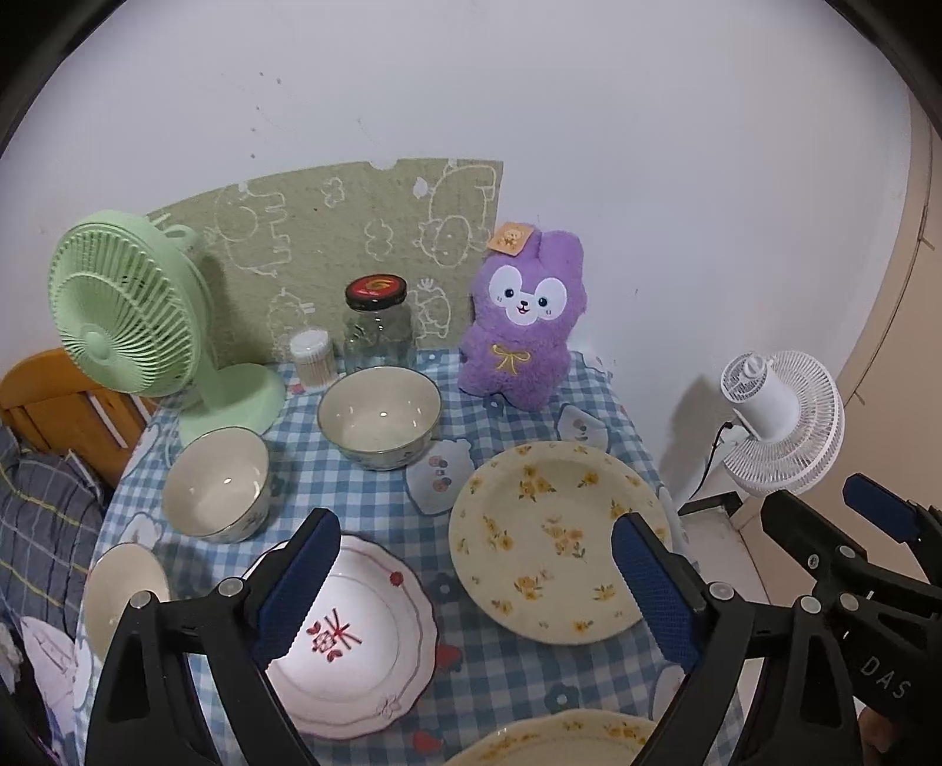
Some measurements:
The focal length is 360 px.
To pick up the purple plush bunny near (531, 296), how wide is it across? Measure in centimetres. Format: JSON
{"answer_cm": 12.1}
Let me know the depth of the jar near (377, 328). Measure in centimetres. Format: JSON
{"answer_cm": 38.2}
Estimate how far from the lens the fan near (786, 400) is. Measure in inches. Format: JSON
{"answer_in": 17.2}
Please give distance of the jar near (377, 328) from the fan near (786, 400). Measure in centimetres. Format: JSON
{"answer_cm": 63.1}
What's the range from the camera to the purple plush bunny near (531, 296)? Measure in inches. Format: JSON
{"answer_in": 15.3}
